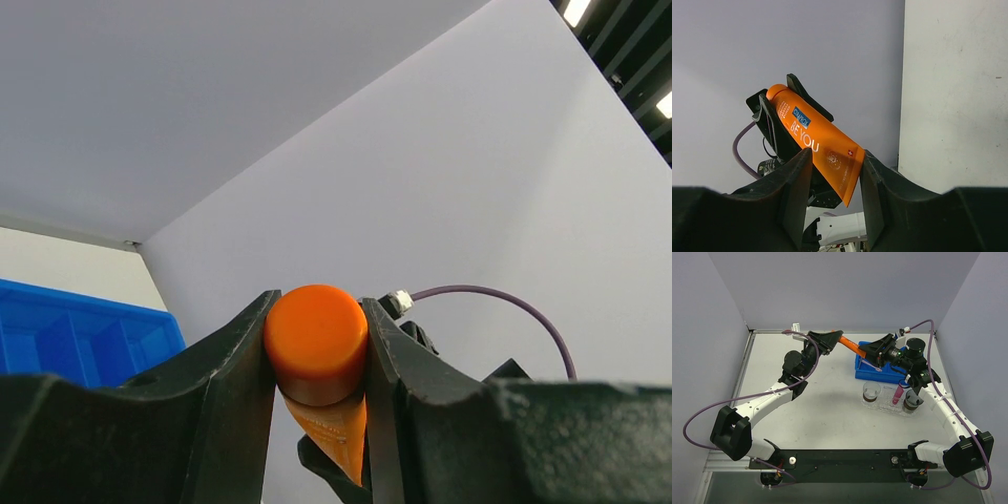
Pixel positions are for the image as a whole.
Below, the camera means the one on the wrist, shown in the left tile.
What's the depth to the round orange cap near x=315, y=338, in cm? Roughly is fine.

Somewhere near 11 cm.

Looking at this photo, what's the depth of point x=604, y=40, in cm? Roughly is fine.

About 200 cm.

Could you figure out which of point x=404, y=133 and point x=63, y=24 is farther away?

Point x=404, y=133 sits farther back.

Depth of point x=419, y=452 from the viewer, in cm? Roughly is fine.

6 cm, roughly.

